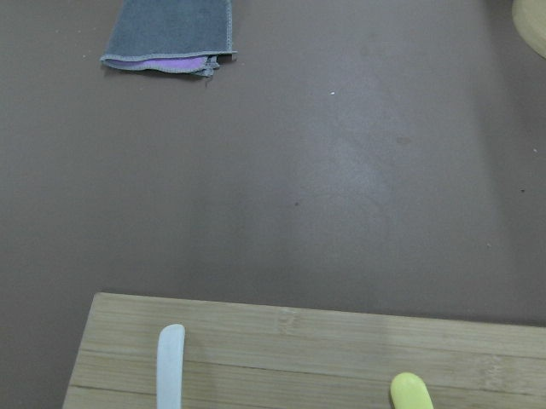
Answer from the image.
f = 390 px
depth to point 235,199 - 33.5 centimeters.
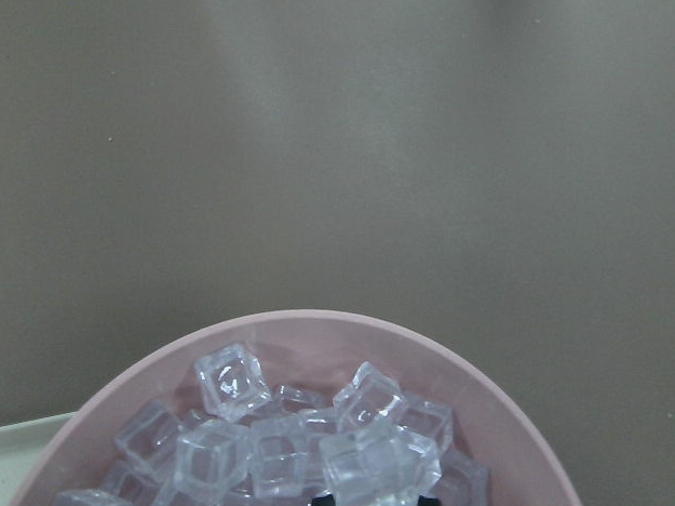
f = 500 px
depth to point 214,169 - 33.1 centimeters.
